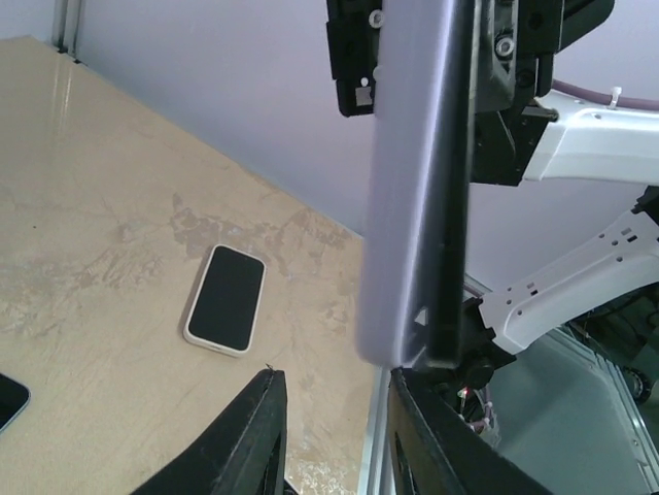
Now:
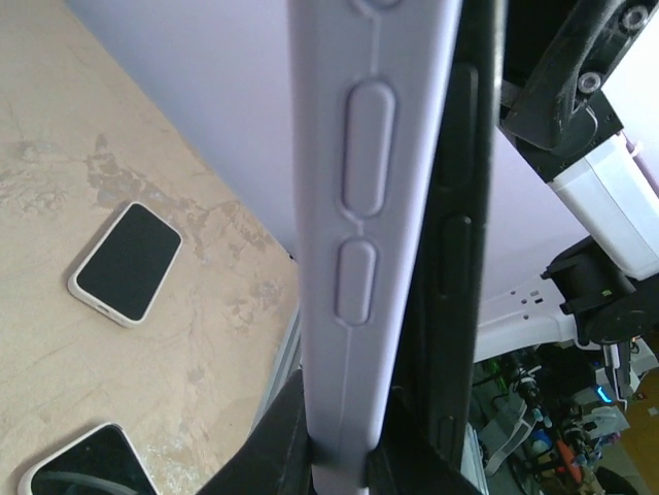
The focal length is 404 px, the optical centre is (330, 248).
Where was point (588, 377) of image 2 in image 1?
out of view
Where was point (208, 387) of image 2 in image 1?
[320, 390]
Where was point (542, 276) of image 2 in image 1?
[633, 211]
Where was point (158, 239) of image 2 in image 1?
[244, 271]
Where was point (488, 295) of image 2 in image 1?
[592, 226]
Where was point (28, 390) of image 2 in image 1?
[178, 427]
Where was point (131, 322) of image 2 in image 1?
[240, 352]
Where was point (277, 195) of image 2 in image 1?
[342, 189]
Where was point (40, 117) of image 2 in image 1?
[126, 199]
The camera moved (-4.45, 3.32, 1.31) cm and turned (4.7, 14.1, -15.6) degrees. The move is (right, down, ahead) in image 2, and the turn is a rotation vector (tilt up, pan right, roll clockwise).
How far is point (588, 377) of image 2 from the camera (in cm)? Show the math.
Match in image 1: out of view, so can't triangulate
Depth ≈ 160.2 cm
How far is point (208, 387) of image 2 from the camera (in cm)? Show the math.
Match in image 1: (320, 390)
Lens distortion: small
Without the rotation = (320, 390) rotated by (-4.7, -14.1, 15.6) degrees = (170, 414)
Shift in x = 170 - 208 = -38 px
Pixels from centre = 170 - 330 = -160 px
Depth = (focal length · move right - pixels from centre · move ahead) / shift = (404 · (-4.45) - (-160) · 1.31) / (-38) = (-1797.8 - (-209.6)) / (-38) = -1588.2 / (-38) = 41.8 cm
